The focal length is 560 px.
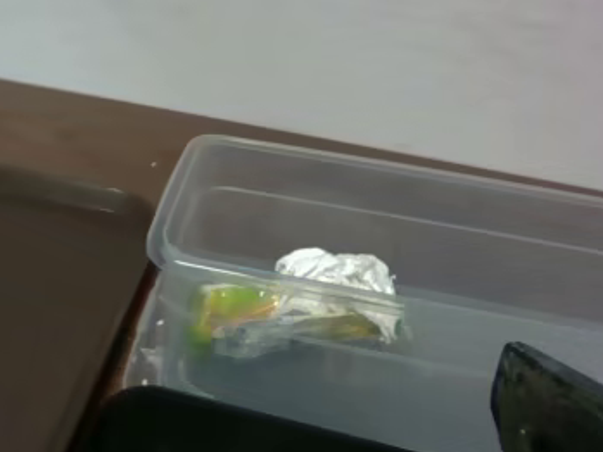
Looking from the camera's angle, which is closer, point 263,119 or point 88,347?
point 88,347

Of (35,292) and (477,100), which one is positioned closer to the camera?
(35,292)

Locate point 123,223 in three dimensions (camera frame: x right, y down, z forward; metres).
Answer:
(-0.135, -0.002, 0.410)

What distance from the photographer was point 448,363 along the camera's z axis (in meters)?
0.276

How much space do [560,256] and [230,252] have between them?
204mm

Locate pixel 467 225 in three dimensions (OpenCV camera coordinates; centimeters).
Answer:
(9.9, -0.1, 36.6)

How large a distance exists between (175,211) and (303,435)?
11.7cm

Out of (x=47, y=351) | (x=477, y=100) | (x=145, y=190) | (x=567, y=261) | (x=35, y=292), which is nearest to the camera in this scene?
(x=47, y=351)

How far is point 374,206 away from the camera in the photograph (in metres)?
0.357

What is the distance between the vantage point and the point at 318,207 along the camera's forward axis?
13.99 inches

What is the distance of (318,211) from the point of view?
35.7 centimetres

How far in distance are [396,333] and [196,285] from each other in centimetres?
10.2

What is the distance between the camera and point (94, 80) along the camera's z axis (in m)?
0.596

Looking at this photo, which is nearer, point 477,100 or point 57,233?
point 57,233

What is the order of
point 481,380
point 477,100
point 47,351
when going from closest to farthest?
point 481,380, point 47,351, point 477,100

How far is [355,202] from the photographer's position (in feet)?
1.166

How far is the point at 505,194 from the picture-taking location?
0.355 meters

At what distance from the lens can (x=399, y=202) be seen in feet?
1.172

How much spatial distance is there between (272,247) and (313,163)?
66 millimetres

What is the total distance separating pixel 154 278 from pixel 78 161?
175 mm

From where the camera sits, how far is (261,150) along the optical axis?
33.2 centimetres

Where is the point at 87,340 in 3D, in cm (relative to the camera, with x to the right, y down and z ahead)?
(-12.2, 6.6, 30.9)

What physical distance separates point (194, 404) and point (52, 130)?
369mm
